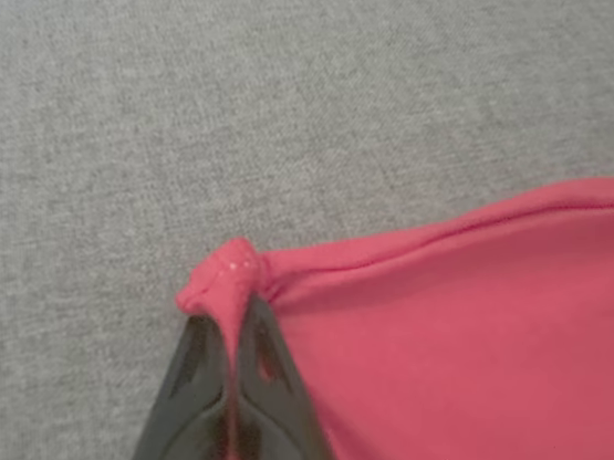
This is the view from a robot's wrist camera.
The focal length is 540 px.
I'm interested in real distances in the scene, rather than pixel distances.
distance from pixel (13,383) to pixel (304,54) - 9.9 centimeters.
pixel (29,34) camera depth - 13.4 centimeters.
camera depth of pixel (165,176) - 11.0 centimeters.
